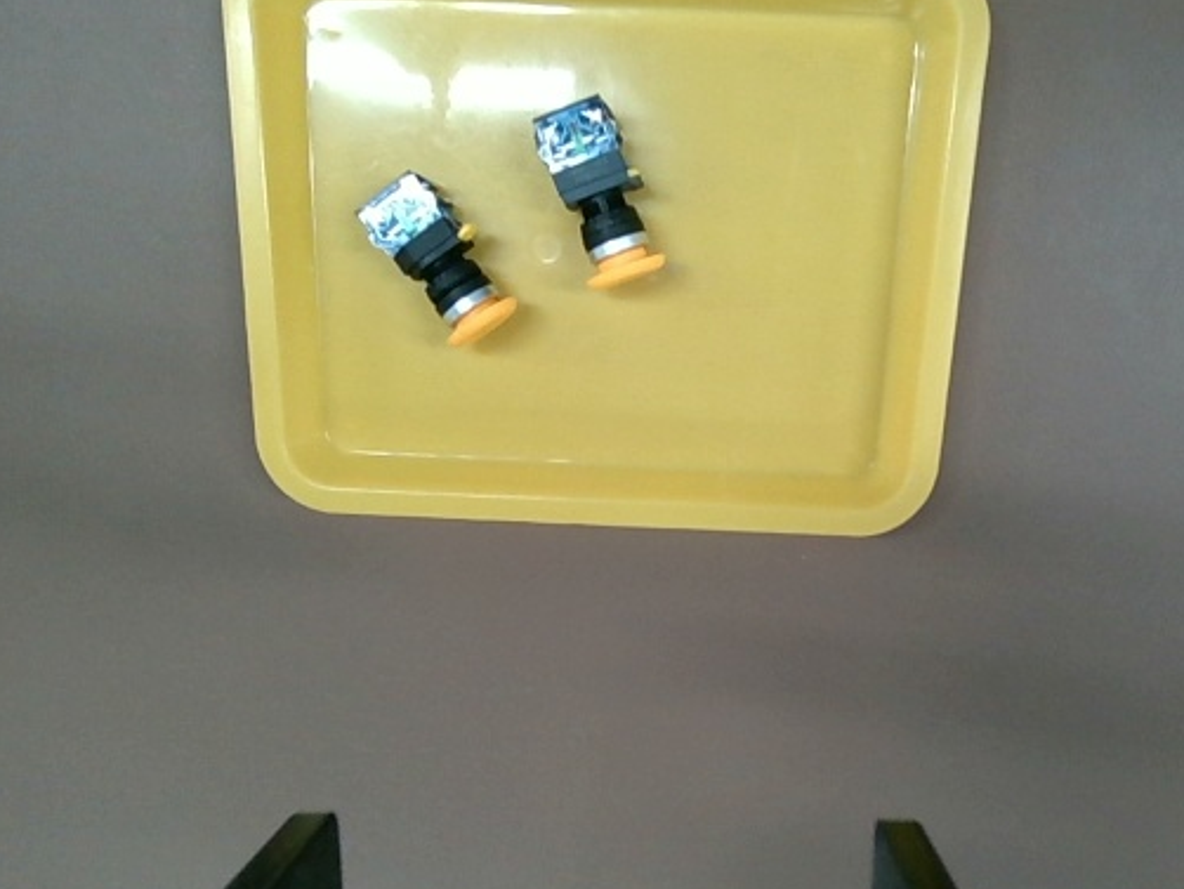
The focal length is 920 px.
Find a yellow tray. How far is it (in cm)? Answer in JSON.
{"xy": [793, 81], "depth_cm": 42.4}
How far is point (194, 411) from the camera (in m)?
0.47
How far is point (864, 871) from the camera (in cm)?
53.5
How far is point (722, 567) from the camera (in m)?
0.49
